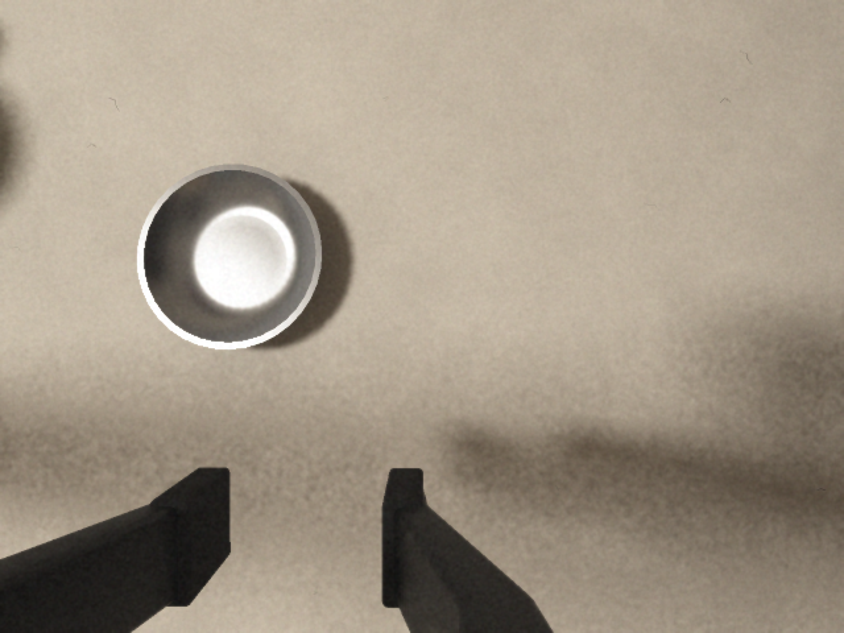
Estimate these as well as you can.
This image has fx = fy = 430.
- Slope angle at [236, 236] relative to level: 0 degrees
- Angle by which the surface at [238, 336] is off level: 48 degrees
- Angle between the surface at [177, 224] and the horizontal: 41 degrees
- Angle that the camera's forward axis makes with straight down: 3 degrees
